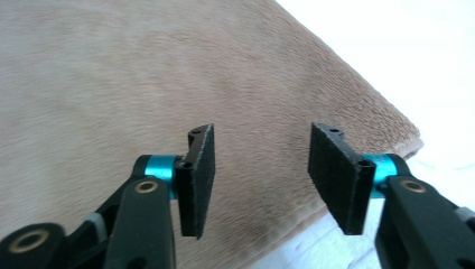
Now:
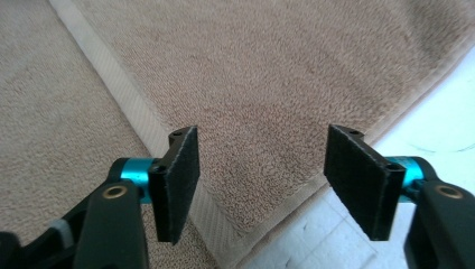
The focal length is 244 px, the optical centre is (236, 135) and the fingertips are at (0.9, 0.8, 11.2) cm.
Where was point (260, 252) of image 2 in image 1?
[266, 256]
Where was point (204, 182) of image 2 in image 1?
[217, 180]
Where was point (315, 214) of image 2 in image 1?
[314, 227]
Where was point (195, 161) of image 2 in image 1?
[212, 159]
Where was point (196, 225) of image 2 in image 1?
[213, 223]
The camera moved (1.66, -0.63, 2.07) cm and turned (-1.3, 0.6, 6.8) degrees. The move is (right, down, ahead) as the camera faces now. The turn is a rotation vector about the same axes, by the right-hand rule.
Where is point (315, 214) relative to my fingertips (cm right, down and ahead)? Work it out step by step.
Same point in image 1: (314, 227)
Lens distortion: small
Without the rotation = (314, 227) rotated by (1.3, -0.6, -6.8) degrees = (320, 211)
Disparity in x = 320 - 315 = 5 px, too small to triangulate
Depth ≈ 12.7 cm
Right of the camera = (x - centre x) · depth / focal length = (315 - 236) · 12.7 / 244 = 4.1 cm
Down from the camera = (y - centre y) · depth / focal length = (214 - 135) · 12.7 / 244 = 4.1 cm
Offset = (right, down, depth) - fingertips = (4.1, 4.1, 12.7) - (0.9, 0.8, 11.2) = (3.2, 3.3, 1.5) cm
Would the fingertips close on that exact spot? no
